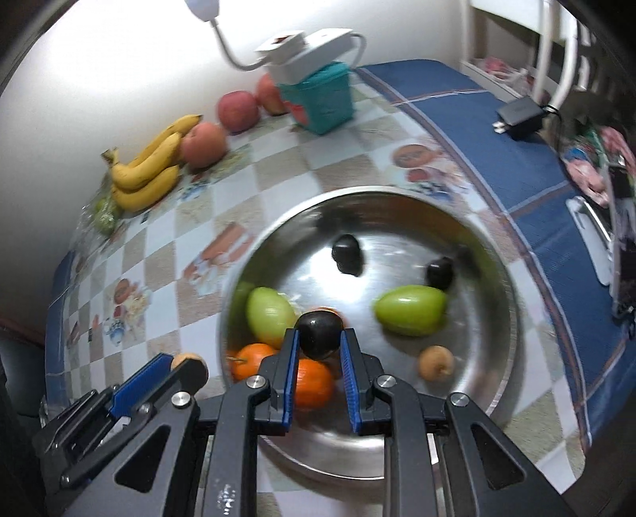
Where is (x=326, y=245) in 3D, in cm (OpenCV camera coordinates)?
(0.9, -2.6, 22.3)

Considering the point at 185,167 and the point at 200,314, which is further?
the point at 185,167

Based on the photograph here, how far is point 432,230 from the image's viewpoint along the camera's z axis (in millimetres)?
189

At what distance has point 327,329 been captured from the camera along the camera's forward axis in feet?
0.404

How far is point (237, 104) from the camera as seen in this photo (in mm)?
301

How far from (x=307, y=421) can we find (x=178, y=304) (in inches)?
7.49

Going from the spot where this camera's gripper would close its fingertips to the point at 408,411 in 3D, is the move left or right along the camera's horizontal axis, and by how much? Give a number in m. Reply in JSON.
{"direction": "right", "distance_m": 0.027}

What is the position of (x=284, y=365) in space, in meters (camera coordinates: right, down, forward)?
(-0.012, 0.036, 0.089)

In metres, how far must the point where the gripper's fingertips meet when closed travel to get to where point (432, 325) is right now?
0.080

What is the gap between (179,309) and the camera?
246mm

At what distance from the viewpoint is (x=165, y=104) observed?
12.33 inches

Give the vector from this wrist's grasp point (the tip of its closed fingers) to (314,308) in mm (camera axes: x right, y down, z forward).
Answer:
(-3, -7, 78)

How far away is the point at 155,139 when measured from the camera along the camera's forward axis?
0.308 meters

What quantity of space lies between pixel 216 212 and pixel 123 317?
0.214m

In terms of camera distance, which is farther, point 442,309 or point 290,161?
point 290,161

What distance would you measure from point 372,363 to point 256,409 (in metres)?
0.050

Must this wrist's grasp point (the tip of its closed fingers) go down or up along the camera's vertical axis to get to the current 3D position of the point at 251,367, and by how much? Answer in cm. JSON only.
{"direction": "down", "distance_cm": 3.1}

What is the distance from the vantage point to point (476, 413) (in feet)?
0.186

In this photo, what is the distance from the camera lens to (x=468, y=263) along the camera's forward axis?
0.172m

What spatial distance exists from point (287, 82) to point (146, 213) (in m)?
0.314

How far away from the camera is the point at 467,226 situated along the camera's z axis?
163mm

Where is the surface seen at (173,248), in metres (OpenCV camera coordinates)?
(-0.190, -0.033, 0.282)

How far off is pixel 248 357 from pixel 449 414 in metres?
0.141

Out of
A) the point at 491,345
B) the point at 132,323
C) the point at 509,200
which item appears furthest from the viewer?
the point at 132,323

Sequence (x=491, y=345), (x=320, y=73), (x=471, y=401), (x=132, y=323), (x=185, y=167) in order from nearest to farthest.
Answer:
(x=471, y=401)
(x=491, y=345)
(x=320, y=73)
(x=132, y=323)
(x=185, y=167)

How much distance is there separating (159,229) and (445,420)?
387 millimetres

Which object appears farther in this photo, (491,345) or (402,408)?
(491,345)
